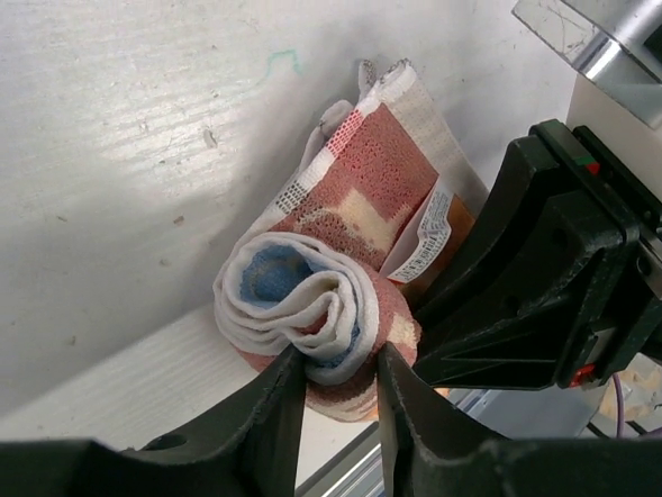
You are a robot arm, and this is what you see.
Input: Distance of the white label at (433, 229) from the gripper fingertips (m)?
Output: approx. 0.068 m
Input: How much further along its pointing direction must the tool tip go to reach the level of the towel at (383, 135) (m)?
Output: approx. 0.065 m
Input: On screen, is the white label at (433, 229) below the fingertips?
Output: no
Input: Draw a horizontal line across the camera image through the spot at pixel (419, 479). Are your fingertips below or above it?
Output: above
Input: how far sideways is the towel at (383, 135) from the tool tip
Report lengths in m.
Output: right 0.015 m
